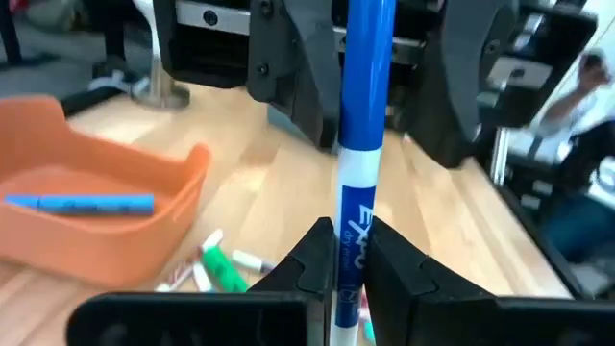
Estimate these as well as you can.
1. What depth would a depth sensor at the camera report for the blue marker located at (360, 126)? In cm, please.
around 8.0 cm
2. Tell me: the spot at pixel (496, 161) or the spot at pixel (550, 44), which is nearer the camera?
the spot at pixel (550, 44)
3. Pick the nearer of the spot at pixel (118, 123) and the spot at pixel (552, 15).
the spot at pixel (552, 15)
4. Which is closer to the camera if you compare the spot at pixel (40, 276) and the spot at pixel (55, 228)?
the spot at pixel (55, 228)
